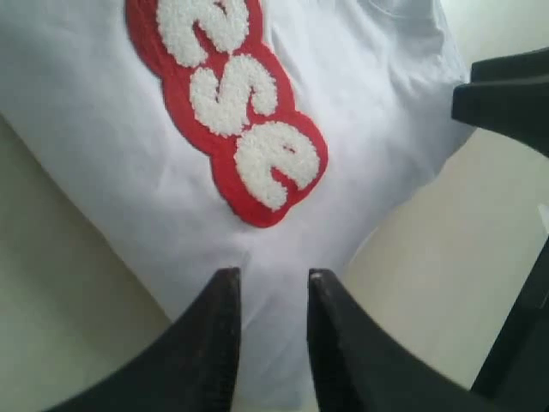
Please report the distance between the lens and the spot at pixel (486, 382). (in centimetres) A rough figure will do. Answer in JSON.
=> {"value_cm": 40}
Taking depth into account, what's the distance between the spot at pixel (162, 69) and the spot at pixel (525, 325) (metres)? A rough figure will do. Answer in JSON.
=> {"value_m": 0.44}
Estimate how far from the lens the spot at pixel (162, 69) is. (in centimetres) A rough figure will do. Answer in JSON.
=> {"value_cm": 17}
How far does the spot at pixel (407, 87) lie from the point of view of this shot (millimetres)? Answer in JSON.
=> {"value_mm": 292}
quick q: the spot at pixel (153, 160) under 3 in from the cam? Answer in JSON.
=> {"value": false}
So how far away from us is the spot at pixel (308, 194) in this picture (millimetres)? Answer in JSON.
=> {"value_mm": 215}
